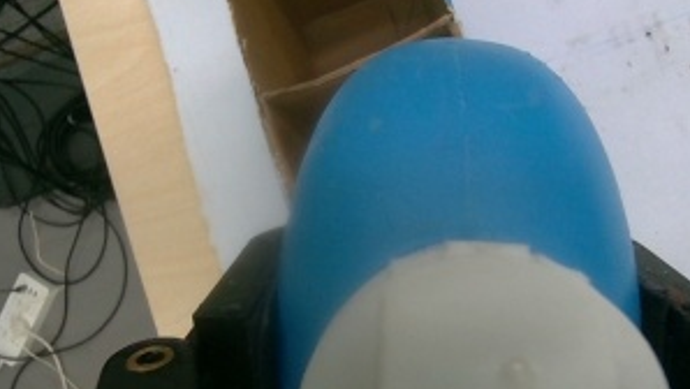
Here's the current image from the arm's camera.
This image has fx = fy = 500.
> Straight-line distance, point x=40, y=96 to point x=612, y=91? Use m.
I get 1.239 m.
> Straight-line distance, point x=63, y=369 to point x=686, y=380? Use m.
I get 1.441 m.
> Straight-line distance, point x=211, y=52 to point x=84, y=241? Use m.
I get 0.969 m.
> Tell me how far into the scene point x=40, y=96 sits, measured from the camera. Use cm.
Roughly 121.7 cm.
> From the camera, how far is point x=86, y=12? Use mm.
It's 481 mm away.
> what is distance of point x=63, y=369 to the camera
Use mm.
About 1247 mm.
